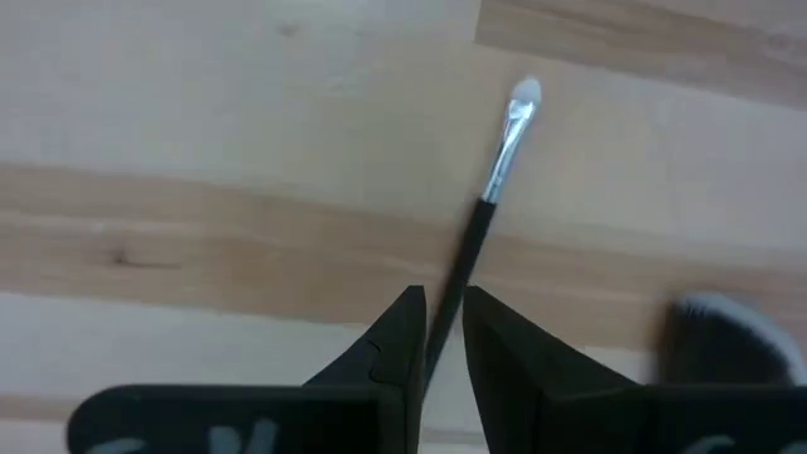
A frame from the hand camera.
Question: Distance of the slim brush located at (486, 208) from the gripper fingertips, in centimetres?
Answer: 3.5 centimetres.

